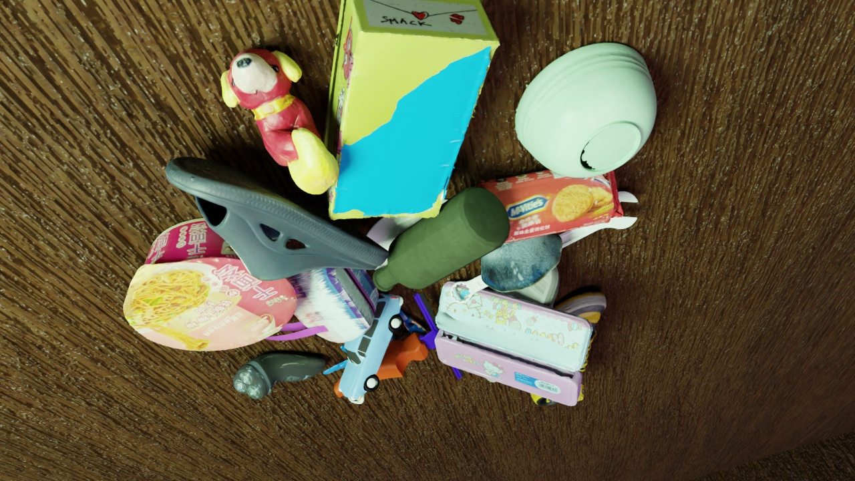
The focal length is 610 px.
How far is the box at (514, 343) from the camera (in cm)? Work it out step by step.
Endpoints: (436, 315), (585, 366)
Actual span ≈ 21.7 cm
Span in pixels = √((585 - 436)² + (366 - 315)²) = 157 px
Distance = focal length · actual span / span in pixels = 610 · 21.7 / 157 = 84.3 cm
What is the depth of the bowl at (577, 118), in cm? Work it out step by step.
Endpoints: (515, 110), (656, 109)
Actual span ≈ 14.6 cm
Span in pixels = √((656 - 515)² + (110 - 109)²) = 141 px
Distance = focal length · actual span / span in pixels = 610 · 14.6 / 141 = 63.2 cm
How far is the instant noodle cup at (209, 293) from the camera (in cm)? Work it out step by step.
Endpoints: (153, 242), (277, 332)
Actual span ≈ 17.3 cm
Span in pixels = √((277 - 153)² + (332 - 242)²) = 153 px
Distance = focal length · actual span / span in pixels = 610 · 17.3 / 153 = 69.0 cm
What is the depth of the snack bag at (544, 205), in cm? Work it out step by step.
Endpoints: (479, 184), (627, 201)
Actual span ≈ 17.4 cm
Span in pixels = √((627 - 479)² + (201 - 184)²) = 149 px
Distance = focal length · actual span / span in pixels = 610 · 17.4 / 149 = 71.2 cm
